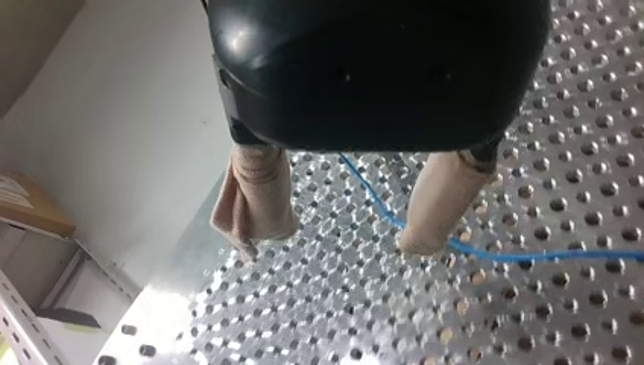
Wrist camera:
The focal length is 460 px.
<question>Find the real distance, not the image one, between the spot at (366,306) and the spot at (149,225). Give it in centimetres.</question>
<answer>120.9 cm</answer>
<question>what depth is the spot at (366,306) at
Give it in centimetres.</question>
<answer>30.1 cm</answer>
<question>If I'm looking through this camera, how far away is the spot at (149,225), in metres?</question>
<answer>1.375 m</answer>
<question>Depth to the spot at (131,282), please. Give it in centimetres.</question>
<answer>131.4 cm</answer>
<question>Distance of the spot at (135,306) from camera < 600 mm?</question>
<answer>yep</answer>
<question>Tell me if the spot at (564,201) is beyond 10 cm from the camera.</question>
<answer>yep</answer>
